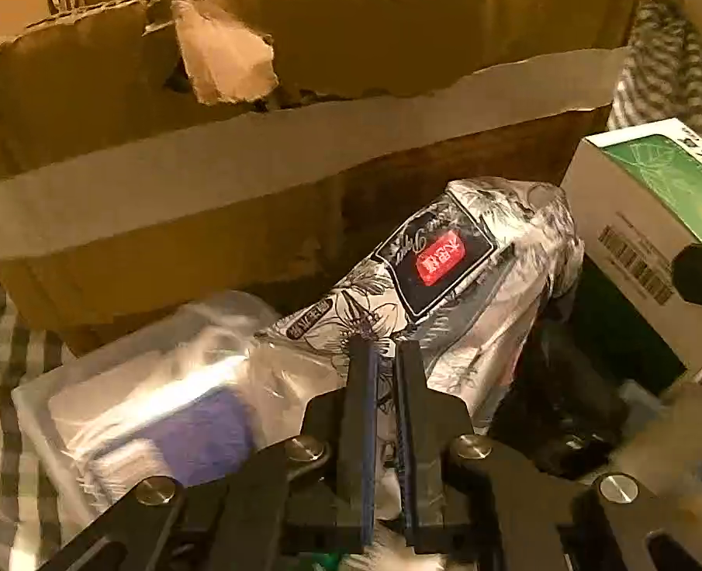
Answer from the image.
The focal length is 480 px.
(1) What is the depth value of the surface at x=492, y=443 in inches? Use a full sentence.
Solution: From the look of it, the surface at x=492, y=443 is 3.2 in from the camera.
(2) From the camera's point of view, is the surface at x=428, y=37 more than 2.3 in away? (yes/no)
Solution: Yes.
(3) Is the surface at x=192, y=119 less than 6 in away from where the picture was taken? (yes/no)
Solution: Yes.
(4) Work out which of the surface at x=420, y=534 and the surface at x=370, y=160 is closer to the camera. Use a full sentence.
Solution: Of the surface at x=420, y=534 and the surface at x=370, y=160, the lower depth value goes to the surface at x=420, y=534.
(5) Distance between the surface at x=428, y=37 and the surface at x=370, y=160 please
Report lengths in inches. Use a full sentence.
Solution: The surface at x=428, y=37 and the surface at x=370, y=160 sit about 1.8 in from each other.
